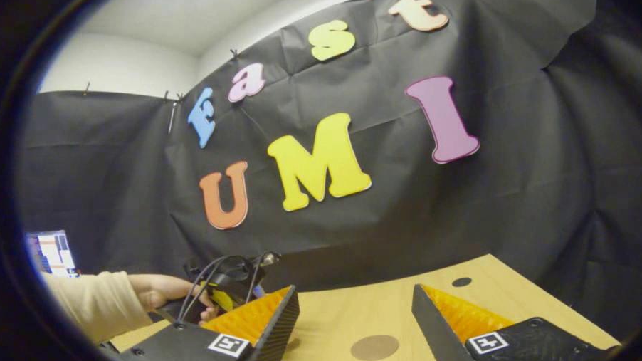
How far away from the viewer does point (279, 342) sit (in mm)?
90

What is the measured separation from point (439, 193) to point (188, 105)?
62.49 inches

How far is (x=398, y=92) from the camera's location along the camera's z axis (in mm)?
685

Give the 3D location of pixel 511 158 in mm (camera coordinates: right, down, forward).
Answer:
(547, -80, 491)

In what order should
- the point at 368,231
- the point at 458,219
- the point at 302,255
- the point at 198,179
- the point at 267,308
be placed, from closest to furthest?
the point at 267,308 → the point at 458,219 → the point at 368,231 → the point at 302,255 → the point at 198,179

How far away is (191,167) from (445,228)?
4.308 ft

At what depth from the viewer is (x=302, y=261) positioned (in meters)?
0.819

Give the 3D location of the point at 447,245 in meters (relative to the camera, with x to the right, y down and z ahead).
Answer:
(0.391, 0.233, 0.611)

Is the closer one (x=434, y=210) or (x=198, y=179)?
(x=434, y=210)

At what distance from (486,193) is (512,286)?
0.328 meters

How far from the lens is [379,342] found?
1.088ft

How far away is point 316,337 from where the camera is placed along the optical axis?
410 mm

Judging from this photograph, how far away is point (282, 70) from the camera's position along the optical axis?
953mm

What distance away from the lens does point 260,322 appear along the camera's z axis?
9.5 centimetres

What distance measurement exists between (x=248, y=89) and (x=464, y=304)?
1205mm

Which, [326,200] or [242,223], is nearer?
[326,200]

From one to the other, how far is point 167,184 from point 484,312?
1.548 meters

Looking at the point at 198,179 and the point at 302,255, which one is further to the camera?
the point at 198,179

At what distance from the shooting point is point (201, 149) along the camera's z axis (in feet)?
3.829

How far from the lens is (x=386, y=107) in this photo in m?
0.708

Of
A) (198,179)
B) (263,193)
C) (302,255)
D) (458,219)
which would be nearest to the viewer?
(458,219)

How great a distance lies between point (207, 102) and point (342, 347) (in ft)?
4.732

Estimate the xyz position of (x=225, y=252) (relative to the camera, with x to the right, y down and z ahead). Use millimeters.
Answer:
(-464, 376, 973)
